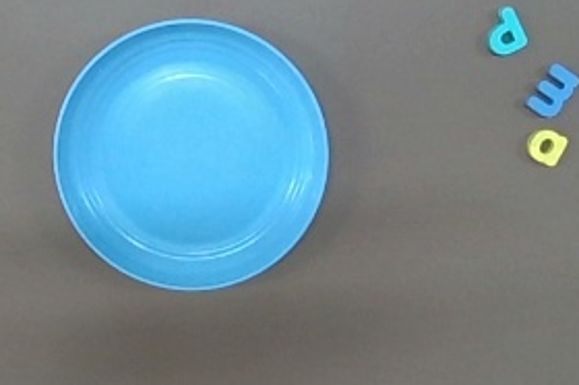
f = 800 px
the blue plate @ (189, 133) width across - 19.7 centimeters.
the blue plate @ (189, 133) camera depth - 59.6 centimeters.
